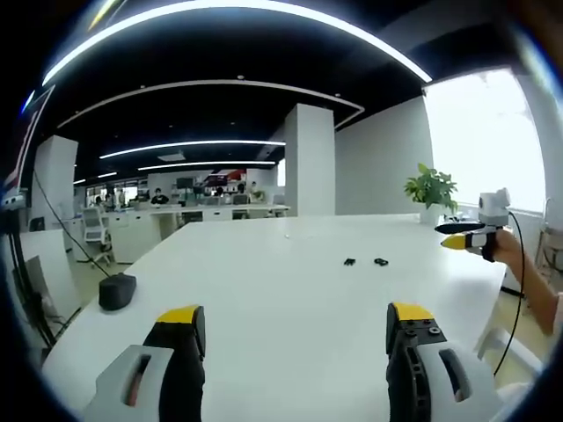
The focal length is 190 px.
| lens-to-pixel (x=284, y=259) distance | 41.8 cm |
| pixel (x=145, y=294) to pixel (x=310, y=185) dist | 293.7 cm |
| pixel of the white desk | (x=264, y=290) |
